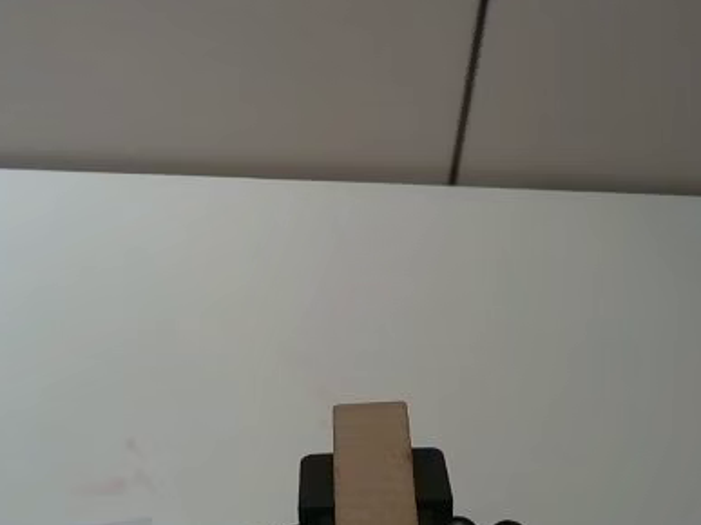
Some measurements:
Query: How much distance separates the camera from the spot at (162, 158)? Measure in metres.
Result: 0.414 m or so.
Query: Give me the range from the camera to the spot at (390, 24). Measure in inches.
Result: The camera is 14.5 in from the spot at (390, 24).
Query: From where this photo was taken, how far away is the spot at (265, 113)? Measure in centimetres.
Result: Its depth is about 39.8 cm.
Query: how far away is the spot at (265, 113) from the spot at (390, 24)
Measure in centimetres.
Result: Best guess: 8.3 cm.
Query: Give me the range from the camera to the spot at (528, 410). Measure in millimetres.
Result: Depth: 307 mm.
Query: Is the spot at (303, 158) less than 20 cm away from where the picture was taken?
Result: No
